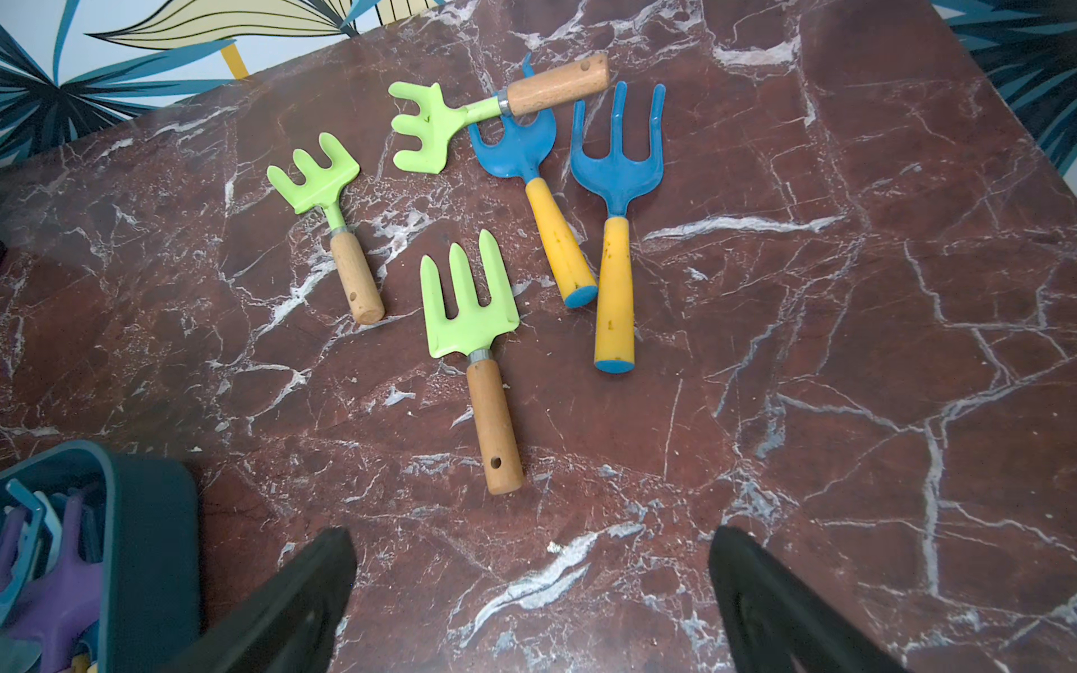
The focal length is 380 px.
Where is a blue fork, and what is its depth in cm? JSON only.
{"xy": [618, 178], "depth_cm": 28.7}
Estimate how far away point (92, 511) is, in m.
0.275
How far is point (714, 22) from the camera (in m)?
0.332
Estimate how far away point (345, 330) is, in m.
0.316
